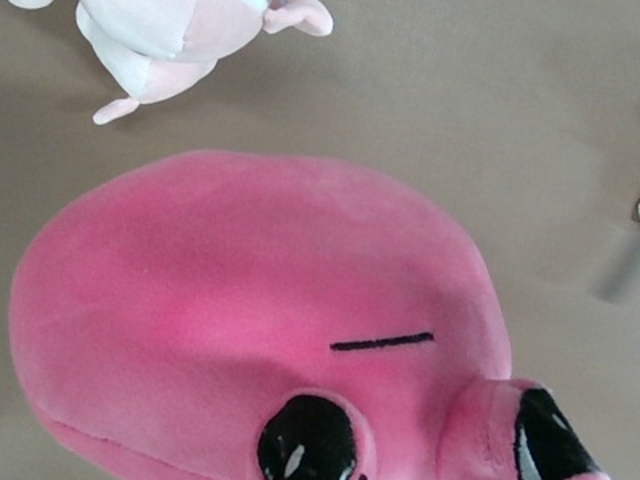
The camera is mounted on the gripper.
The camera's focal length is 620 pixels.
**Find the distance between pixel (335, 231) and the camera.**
I'd estimate 0.181 m.

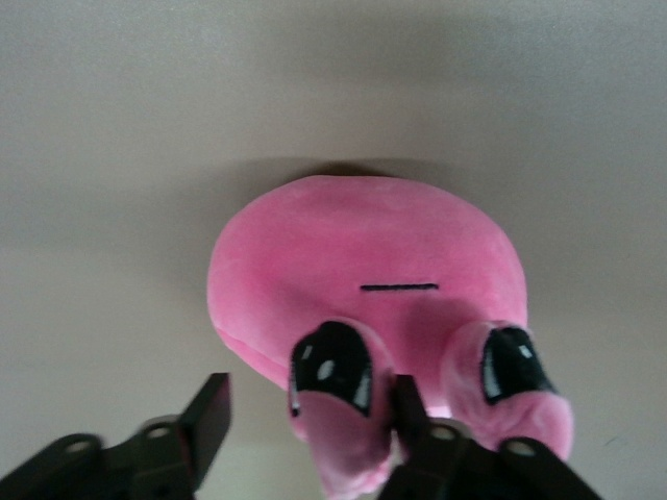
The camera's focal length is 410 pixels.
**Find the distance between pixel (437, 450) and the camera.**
I'd estimate 0.105 m.

